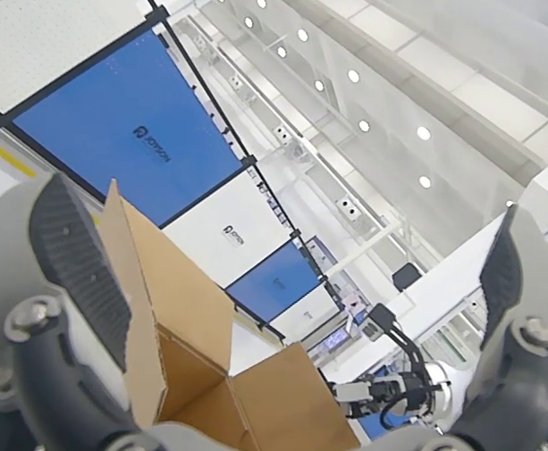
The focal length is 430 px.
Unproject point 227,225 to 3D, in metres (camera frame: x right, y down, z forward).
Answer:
(-0.423, -0.004, 4.007)

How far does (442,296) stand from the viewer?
8.05 m

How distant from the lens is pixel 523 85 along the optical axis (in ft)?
27.16

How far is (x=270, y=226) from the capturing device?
14.288 ft

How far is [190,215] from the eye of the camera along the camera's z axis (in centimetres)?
365.9

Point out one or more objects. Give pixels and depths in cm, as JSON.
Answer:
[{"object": "box", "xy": [209, 372], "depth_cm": 64.8}]

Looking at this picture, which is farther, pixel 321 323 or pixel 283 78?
pixel 283 78

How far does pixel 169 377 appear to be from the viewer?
2.031 ft

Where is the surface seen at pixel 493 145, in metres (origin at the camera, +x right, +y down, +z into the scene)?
(4.849, -1.762, 9.076)

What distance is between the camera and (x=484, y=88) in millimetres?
8711

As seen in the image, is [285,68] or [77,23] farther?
[285,68]

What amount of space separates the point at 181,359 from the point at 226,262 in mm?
3840

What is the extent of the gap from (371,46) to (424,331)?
7390 mm

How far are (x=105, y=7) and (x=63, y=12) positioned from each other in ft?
0.71

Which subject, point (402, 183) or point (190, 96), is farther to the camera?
point (402, 183)

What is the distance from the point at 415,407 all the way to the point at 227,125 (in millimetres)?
2811

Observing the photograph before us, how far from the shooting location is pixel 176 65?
8.637 ft

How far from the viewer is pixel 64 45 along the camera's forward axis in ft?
7.32
